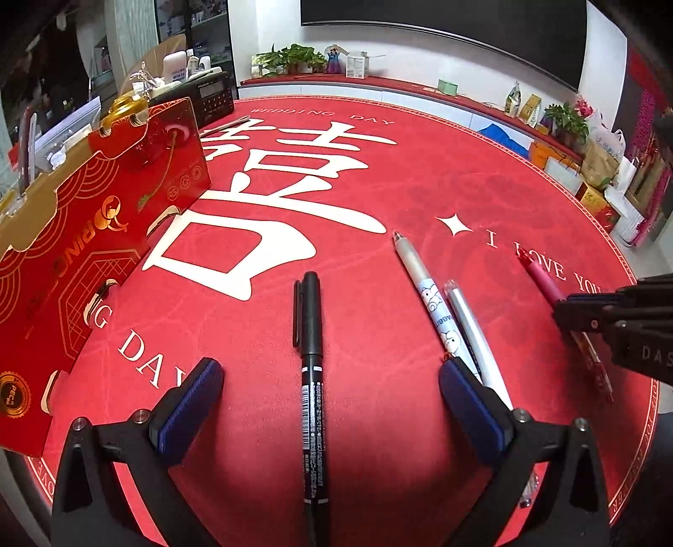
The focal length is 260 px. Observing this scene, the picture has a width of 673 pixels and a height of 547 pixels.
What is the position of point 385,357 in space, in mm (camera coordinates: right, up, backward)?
(27, -33, -119)

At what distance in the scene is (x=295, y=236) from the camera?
0.17m

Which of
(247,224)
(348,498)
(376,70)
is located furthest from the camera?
(376,70)

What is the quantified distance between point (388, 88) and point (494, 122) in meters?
0.66

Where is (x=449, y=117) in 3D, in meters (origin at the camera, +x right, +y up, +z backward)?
(0.706, 1.005, -1.163)

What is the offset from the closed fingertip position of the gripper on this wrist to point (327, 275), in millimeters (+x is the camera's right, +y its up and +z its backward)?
(-2, 42, -17)

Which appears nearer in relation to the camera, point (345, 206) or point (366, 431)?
point (366, 431)

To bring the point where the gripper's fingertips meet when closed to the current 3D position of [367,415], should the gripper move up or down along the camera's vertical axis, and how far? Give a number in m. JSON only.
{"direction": "down", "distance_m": 0.021}

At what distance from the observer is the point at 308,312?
120 mm

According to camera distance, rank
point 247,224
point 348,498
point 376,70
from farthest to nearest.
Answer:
1. point 376,70
2. point 247,224
3. point 348,498

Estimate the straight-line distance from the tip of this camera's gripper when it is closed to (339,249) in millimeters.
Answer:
65

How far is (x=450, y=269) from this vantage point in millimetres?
151

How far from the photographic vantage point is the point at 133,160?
119mm

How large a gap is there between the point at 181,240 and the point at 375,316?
14.7 cm

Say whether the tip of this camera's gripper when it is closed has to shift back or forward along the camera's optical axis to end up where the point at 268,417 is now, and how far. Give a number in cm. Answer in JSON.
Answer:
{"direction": "back", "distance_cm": 2.9}

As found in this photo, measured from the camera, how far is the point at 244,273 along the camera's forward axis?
5.87 inches

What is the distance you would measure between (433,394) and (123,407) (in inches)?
6.40

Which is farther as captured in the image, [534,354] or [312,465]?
[534,354]

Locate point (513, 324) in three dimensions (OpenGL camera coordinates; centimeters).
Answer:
(11.1, -2.2, -12.7)

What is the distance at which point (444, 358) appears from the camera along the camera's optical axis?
117mm

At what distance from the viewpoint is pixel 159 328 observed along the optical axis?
0.13 meters

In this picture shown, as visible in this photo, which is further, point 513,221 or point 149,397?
point 513,221

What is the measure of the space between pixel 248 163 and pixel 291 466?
10.13 inches

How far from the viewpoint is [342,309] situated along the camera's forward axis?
0.13m

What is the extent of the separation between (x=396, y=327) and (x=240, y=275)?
94mm

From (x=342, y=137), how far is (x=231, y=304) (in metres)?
0.24

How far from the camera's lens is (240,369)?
0.377 ft
